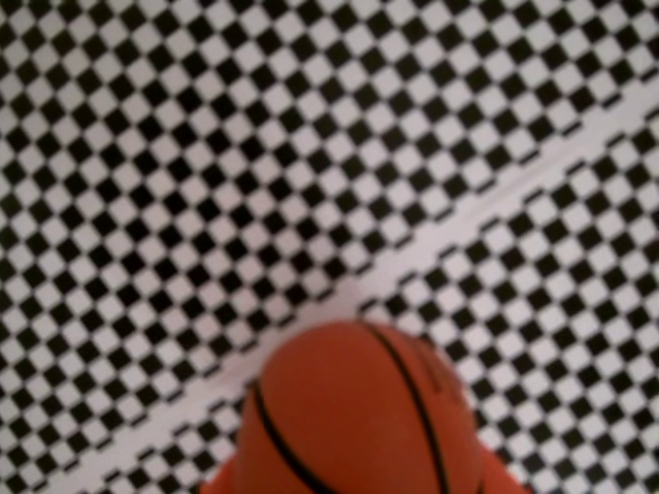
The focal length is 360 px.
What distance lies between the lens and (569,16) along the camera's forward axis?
8.6cm

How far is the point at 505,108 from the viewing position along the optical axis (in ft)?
0.289

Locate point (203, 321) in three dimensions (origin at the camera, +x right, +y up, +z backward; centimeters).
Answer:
(-3.3, -1.8, -9.5)

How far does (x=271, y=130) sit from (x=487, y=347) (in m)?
0.079

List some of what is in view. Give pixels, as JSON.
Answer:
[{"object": "basketball", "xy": [355, 412]}]

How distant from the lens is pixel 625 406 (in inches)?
3.74

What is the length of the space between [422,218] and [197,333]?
0.067 m

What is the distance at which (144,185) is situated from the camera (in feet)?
0.302

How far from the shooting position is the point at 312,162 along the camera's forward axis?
0.296 ft

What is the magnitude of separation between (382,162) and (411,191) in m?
0.011

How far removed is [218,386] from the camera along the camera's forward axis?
0.097 metres

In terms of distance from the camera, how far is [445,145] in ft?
0.293

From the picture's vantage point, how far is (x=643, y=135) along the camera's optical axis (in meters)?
0.088

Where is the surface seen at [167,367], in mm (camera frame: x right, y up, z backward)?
(-43, -31, -97)

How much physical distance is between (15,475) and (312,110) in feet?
0.442
